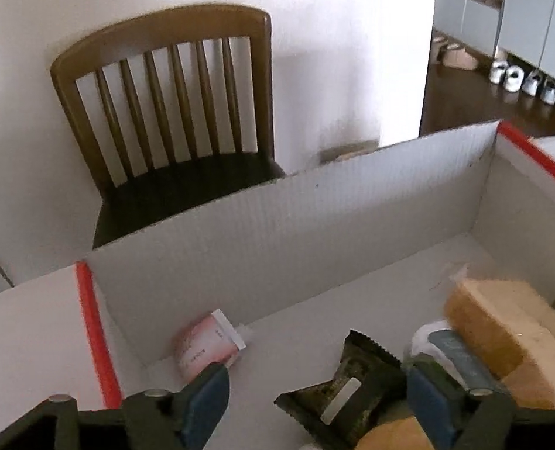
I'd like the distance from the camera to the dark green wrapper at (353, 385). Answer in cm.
21.6
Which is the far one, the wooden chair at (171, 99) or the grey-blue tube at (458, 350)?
wooden chair
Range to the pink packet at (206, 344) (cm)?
25.1
